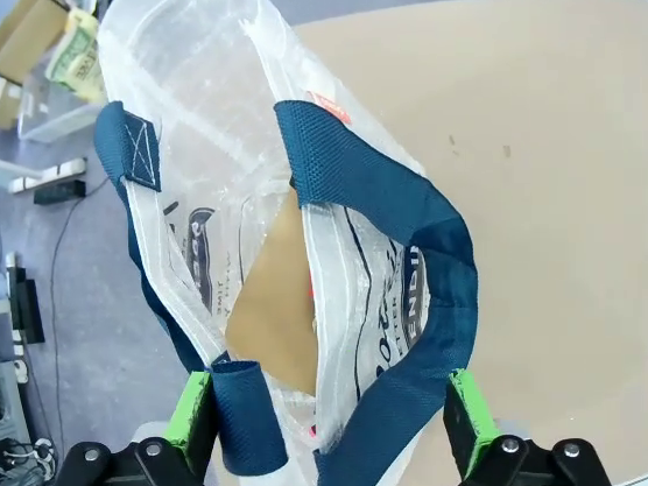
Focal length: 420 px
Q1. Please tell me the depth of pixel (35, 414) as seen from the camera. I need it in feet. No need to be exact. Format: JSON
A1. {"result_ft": 4}

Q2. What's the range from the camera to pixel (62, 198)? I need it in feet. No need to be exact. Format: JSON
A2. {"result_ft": 4}

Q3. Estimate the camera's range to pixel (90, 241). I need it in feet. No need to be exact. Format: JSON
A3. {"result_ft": 4}

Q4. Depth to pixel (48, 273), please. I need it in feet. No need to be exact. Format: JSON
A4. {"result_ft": 5}

